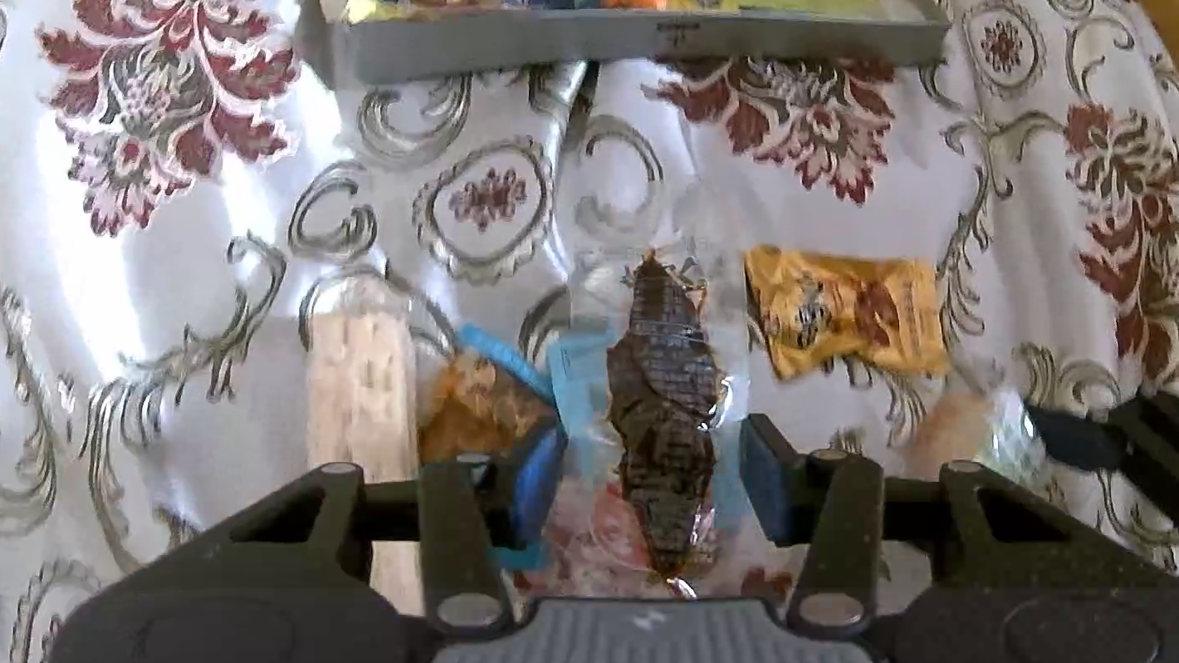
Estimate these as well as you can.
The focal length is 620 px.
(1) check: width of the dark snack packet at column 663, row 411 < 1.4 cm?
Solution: no
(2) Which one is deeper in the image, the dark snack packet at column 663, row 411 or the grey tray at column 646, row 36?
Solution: The grey tray lies farther out.
